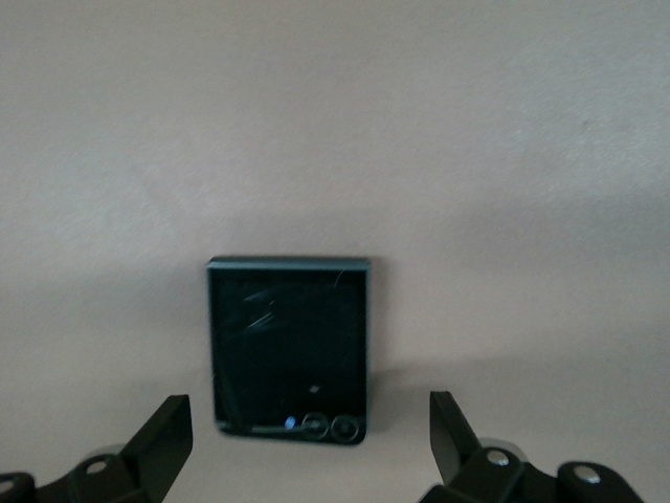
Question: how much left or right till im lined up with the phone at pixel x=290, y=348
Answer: Left 0.9cm

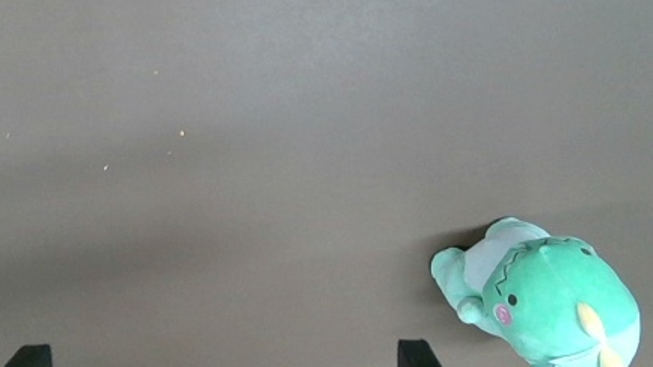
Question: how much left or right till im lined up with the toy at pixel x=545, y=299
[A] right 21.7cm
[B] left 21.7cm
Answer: A

